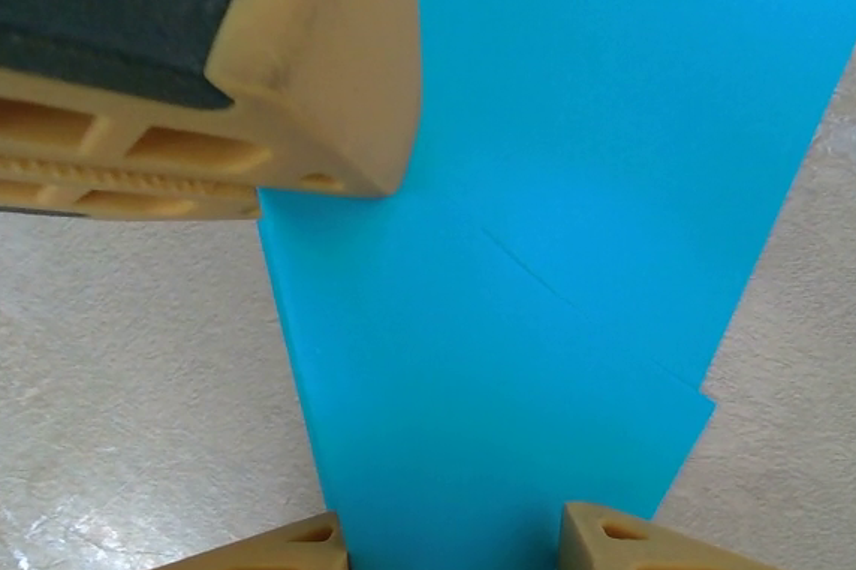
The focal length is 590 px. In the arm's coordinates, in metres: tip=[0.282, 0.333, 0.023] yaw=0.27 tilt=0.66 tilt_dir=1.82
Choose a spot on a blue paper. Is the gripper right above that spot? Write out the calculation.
Blue paper: pixel (503, 329)
Spot straight below the gripper: (469, 530)
Gap right in the picture ≈ 0.006 m
Gap up in the picture ≈ 0.033 m
Picture right, in the arm's axes = (cos(yaw), sin(yaw)) = (cos(0.27), sin(0.27)) = (0.964, 0.267)
Picture up, in the arm's axes = (-sin(yaw), cos(yaw)) = (-0.267, 0.964)
Move = gap right × picture right + gap up × picture up = 0.006 × (0.964, 0.267) + 0.033 × (-0.267, 0.964) = (-0.003, 0.033) m
Target = tip + move = (0.282, 0.333) + (-0.003, 0.033) = (0.279, 0.366) m
Distance to move = √((-0.003)² + 0.033²) = 0.033 m
Lined up (within 0.02 m)? 0.033 ≥ 0.02, so no
